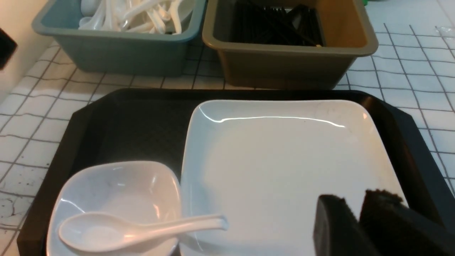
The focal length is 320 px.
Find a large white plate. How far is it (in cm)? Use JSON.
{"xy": [277, 153], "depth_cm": 41.8}
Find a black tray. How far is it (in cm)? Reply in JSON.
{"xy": [128, 128], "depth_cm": 44.4}
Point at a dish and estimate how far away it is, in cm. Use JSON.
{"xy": [130, 189], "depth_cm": 36.8}
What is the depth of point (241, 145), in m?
0.43
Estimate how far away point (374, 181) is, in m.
0.39
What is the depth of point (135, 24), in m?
0.53
